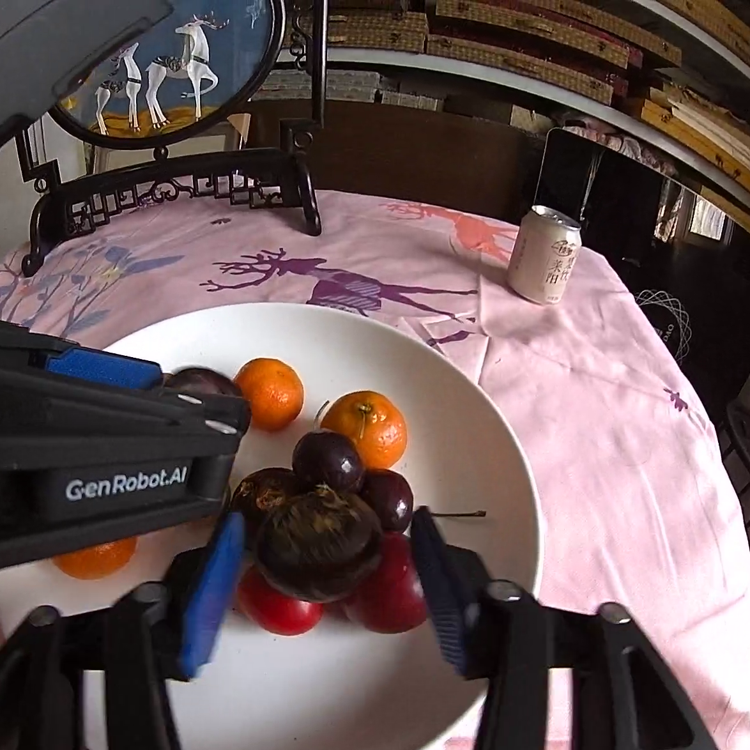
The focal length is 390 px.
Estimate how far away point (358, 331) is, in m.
0.232
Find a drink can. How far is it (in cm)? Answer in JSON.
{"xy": [549, 240], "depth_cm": 29.4}
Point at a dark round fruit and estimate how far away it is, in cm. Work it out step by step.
Position in the image: (318, 546)
Opposite edges: (281, 505), (358, 584)
Apparent size = sqrt((358 - 281)**2 + (584 - 505)**2) = 110 px
True size ~ 3.3 cm
Depth = focal length * true size / apparent size = 390 * 3.3 / 110 = 11.7 cm
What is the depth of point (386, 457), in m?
0.172
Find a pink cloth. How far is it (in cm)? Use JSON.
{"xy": [616, 434], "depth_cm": 22.0}
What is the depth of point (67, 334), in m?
0.272
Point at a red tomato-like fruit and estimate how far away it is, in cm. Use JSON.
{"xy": [282, 615], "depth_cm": 12.4}
